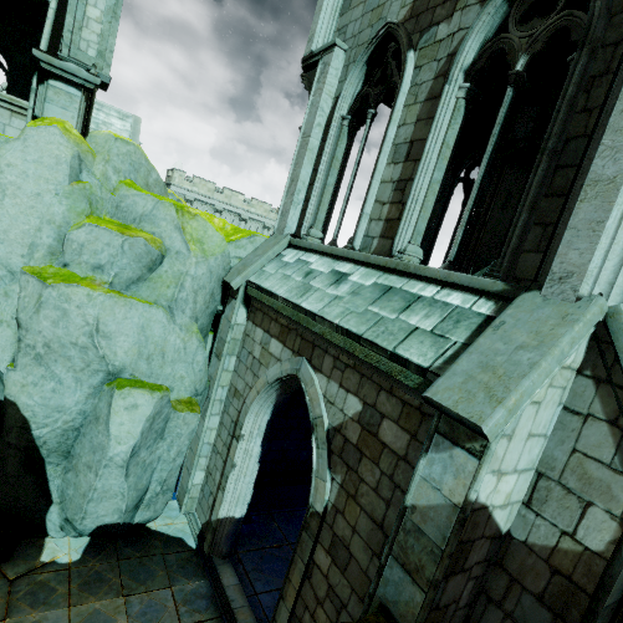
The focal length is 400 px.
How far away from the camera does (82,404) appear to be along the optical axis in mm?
7651

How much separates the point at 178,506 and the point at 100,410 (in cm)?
436

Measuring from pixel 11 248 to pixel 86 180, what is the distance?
2009 millimetres

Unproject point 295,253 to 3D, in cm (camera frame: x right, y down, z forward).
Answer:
(-36, -130, 916)

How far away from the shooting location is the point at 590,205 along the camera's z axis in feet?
13.3

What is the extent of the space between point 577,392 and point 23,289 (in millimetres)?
8986

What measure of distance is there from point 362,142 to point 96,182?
5678 mm

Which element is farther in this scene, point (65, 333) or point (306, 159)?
point (306, 159)

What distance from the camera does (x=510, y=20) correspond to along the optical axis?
5810 mm

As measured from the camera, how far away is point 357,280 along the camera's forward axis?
6.84m

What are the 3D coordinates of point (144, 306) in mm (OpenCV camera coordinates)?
(-3304, -76, 7953)

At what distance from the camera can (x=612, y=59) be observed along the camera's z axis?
4529 mm

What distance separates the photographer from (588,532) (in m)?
3.69

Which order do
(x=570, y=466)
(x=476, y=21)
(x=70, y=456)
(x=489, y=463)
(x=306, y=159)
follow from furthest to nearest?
(x=306, y=159) → (x=70, y=456) → (x=476, y=21) → (x=570, y=466) → (x=489, y=463)

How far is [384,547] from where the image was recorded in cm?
482

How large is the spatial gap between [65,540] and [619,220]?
36.3ft

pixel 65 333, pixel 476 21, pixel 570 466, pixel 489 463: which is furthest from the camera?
pixel 65 333

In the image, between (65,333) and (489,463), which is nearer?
(489,463)

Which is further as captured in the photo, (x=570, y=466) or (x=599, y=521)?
(x=570, y=466)

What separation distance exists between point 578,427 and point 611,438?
0.94 ft

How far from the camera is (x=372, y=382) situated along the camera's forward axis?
557cm

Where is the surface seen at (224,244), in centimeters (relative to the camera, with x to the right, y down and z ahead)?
(-200, -152, 933)

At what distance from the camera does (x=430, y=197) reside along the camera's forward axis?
645cm
